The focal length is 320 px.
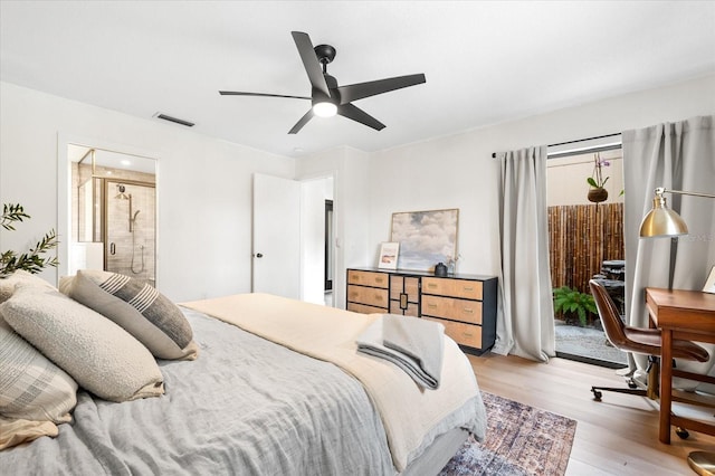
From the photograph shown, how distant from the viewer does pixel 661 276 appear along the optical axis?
2561 millimetres

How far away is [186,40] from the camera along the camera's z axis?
2066 millimetres

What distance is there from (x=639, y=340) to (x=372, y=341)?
2.13 meters

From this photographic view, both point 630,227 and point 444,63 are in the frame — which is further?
point 630,227

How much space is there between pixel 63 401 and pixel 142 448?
32 centimetres

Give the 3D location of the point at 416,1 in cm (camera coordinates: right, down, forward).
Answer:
(32, -129, 173)

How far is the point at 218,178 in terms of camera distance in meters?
4.02

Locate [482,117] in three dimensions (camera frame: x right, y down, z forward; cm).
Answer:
(132, -127, 335)

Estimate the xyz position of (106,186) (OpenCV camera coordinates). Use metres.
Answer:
(-3.32, -0.69, 4.20)

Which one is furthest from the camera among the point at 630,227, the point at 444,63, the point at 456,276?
the point at 456,276

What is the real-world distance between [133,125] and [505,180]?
3936 millimetres

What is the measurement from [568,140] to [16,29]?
432 centimetres

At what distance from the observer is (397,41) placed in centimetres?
207

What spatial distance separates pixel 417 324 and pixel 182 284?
121 inches

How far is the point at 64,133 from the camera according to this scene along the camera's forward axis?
289 cm

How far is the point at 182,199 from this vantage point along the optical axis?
367 cm

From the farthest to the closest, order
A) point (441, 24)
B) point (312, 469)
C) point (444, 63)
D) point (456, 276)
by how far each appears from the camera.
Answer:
point (456, 276) → point (444, 63) → point (441, 24) → point (312, 469)

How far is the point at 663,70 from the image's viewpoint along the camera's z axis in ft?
7.97

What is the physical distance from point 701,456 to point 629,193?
196 cm

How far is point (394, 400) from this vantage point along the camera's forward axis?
1.17 m

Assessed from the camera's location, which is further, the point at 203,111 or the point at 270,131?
the point at 270,131

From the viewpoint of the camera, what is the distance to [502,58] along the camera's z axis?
2258 mm

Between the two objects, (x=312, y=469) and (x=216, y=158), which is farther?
(x=216, y=158)
